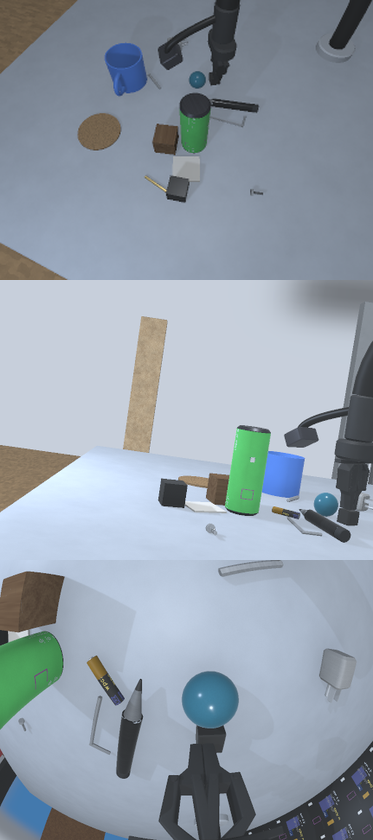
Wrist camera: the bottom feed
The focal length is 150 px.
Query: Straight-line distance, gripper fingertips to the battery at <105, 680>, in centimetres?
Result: 9.7 cm
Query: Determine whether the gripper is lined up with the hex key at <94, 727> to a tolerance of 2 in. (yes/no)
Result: No
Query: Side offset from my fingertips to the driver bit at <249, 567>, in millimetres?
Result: 30 mm to the right
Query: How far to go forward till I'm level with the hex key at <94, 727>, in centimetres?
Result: 2.0 cm
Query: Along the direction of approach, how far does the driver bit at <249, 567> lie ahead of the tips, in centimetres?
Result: 2.1 cm
